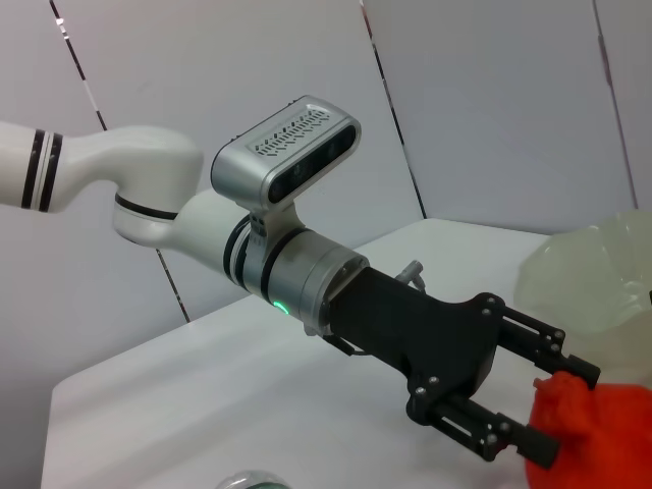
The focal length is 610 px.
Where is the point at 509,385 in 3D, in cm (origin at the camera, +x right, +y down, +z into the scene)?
(13.3, 10.5, 46.6)

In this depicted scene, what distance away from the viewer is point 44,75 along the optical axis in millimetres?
777

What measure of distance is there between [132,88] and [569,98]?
541 millimetres

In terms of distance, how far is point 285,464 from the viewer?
46.4 centimetres

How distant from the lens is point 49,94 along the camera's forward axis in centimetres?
78.2

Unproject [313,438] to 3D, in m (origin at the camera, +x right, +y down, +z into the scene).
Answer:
(-0.015, 0.150, 0.484)

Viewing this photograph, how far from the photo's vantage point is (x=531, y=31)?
64.5 cm

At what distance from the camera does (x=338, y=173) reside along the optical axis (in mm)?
939

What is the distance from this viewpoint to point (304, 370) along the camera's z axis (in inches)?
23.86

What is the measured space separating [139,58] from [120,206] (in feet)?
1.381

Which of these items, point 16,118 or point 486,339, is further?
point 16,118

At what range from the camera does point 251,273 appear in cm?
39.7

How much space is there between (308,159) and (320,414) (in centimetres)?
25.6

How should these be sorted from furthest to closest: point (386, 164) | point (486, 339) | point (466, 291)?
point (386, 164), point (466, 291), point (486, 339)

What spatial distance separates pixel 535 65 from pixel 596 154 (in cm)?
11.5

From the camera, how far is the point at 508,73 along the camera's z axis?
701 mm

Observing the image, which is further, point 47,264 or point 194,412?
point 47,264

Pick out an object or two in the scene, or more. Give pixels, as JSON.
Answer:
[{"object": "ball", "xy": [601, 428]}]
